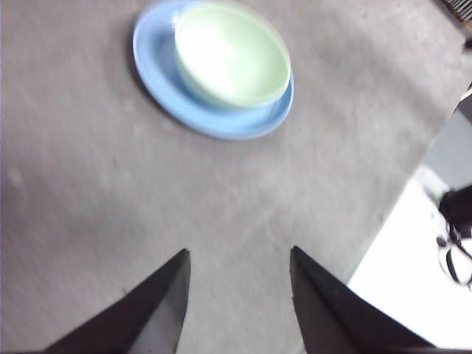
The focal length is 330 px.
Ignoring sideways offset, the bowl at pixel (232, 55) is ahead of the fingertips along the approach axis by 0.36m.
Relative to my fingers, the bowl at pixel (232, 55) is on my left.
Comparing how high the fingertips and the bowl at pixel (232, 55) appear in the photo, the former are lower.
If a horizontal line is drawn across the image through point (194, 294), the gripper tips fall above it.
